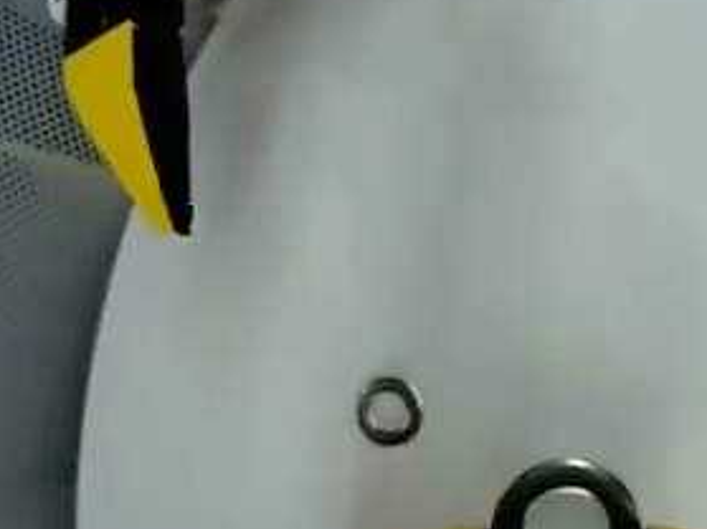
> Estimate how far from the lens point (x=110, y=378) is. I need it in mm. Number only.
188
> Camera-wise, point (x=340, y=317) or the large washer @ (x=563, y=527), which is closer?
large washer @ (x=563, y=527)
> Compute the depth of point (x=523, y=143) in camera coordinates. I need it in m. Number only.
0.155
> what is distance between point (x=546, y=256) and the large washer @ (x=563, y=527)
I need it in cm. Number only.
7.4
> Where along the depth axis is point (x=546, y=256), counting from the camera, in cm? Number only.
14.2
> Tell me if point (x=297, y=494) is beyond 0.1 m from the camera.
yes
